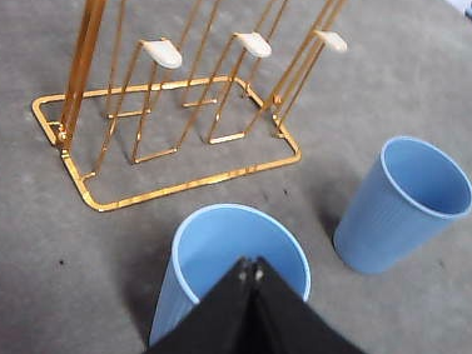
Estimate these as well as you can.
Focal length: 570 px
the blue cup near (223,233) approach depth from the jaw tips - 20.8cm
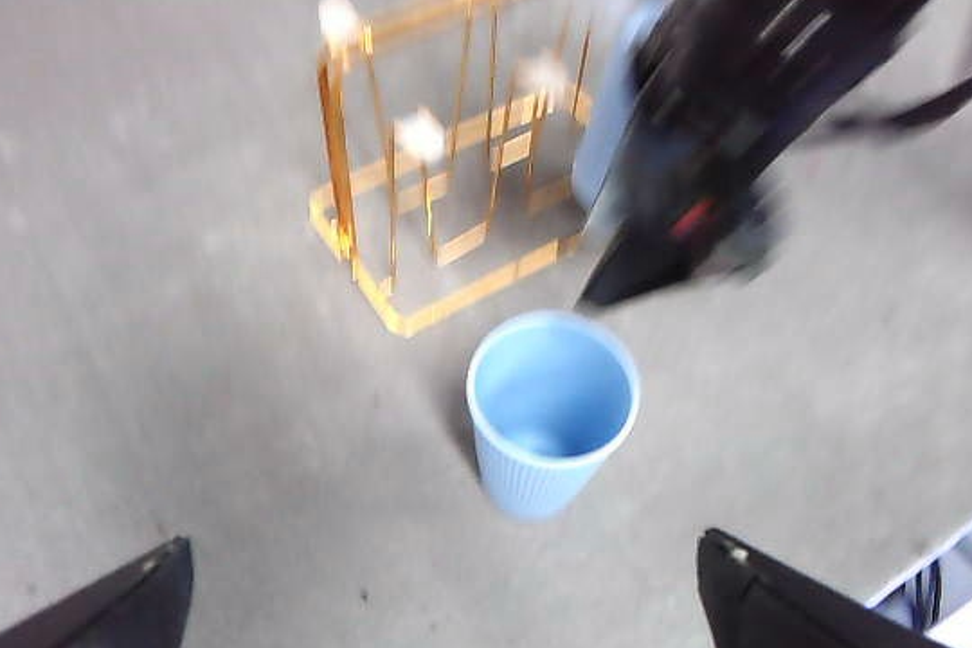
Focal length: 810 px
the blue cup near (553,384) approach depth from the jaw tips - 31.8cm
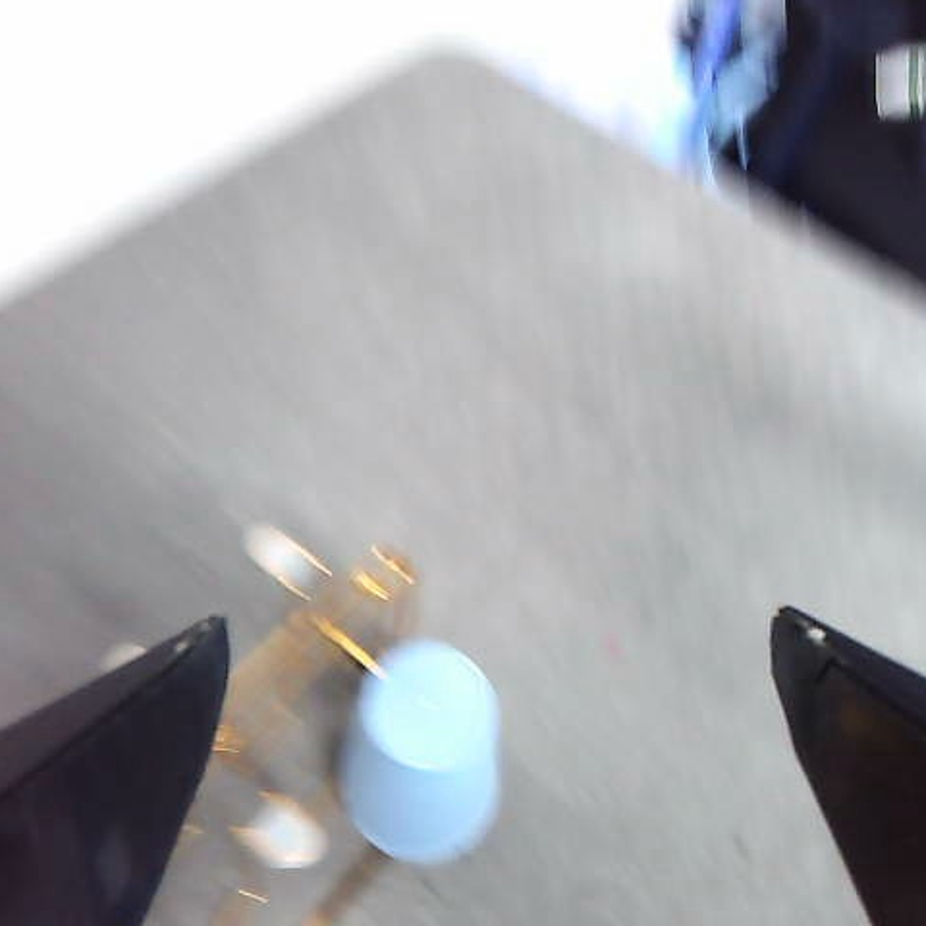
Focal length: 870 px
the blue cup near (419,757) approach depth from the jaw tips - 19.3cm
